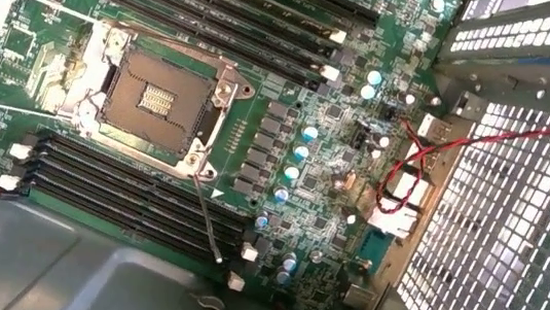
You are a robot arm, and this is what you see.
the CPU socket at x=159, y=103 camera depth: 24.7cm
